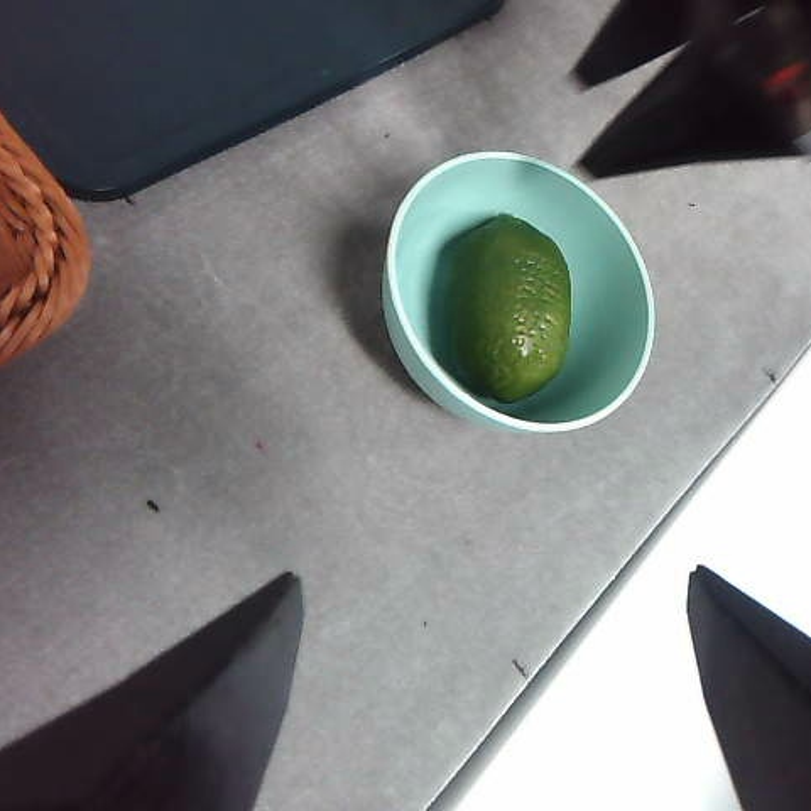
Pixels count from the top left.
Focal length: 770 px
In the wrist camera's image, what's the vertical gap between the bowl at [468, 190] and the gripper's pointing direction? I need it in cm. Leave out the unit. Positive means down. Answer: -4.2
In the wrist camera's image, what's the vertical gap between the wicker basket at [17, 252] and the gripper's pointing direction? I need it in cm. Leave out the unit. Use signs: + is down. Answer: -3.3
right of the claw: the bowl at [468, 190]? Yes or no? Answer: No.
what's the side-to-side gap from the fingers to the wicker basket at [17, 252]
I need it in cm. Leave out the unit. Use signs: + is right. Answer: -14.7
